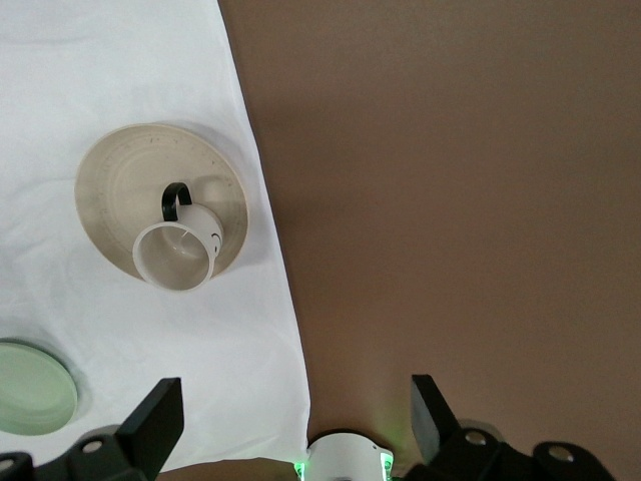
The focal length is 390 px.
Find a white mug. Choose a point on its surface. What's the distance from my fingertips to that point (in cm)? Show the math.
Where the fingertips would meet: pixel (297, 383), depth ≈ 16.4 cm
White mug: pixel (176, 251), depth ≈ 55.1 cm
Ahead = object depth - fingertip depth = 55.1 - 16.4 = 38.7 cm
Right of the fingertips ≈ -19.7 cm
Down from the fingertips ≈ -4.7 cm
Straight-line distance = sqrt(ahead^2 + right^2 + down^2) = sqrt(38.7^2 + (-19.7)^2 + (-4.7)^2) = 43.7 cm
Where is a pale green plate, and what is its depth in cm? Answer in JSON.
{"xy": [38, 395], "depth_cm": 66.8}
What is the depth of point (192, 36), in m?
0.448
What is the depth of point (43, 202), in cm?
53.2
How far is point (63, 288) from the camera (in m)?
0.587
